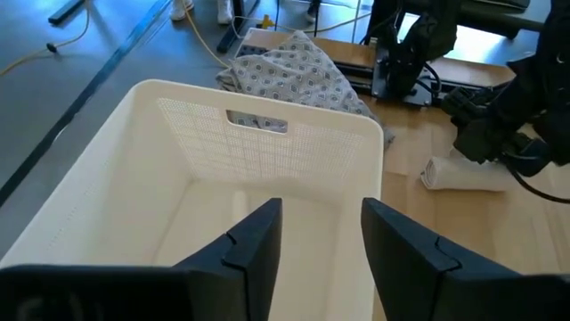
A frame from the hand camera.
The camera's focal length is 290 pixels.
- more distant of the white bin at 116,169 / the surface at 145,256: the surface at 145,256
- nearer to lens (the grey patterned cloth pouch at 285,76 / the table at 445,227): the table
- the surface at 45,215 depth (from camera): 26 cm
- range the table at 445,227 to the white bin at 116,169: 50 cm
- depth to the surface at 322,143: 37 cm
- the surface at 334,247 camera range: 46 cm
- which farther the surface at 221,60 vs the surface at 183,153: the surface at 221,60
